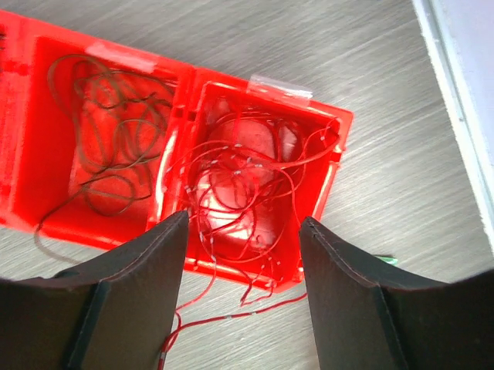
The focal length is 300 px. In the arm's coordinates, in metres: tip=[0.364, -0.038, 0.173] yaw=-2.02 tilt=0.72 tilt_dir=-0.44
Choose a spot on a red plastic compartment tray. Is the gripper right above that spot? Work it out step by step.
Red plastic compartment tray: pixel (42, 173)
Spot straight below the gripper: (246, 179)
Gap right in the image ≈ -0.172 m
Gap up in the image ≈ 0.011 m
Image right, in the arm's axes = (cos(yaw), sin(yaw)) = (cos(-2.02), sin(-2.02)) = (-0.434, -0.901)
Image up, in the arm's axes = (-sin(yaw), cos(yaw)) = (0.901, -0.434)
Move = gap right × image right + gap up × image up = -0.172 × (-0.434, -0.901) + 0.011 × (0.901, -0.434) = (0.085, 0.150) m
Target = tip + move = (0.364, -0.038) + (0.085, 0.150) = (0.449, 0.112) m
Distance to move = √(0.085² + 0.150²) = 0.172 m
Lined up (within 0.02 m)? 0.172 ≥ 0.02, so no
